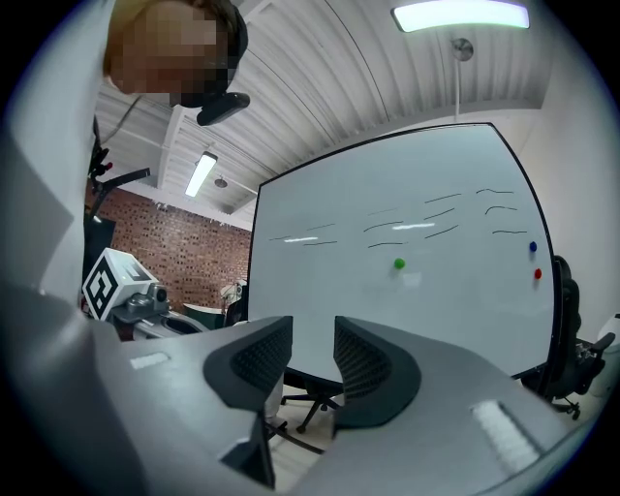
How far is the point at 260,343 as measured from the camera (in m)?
0.07

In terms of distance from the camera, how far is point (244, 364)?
0.177 ft

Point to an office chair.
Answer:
(572, 329)

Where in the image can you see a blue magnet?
(533, 248)

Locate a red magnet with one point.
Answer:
[539,274]
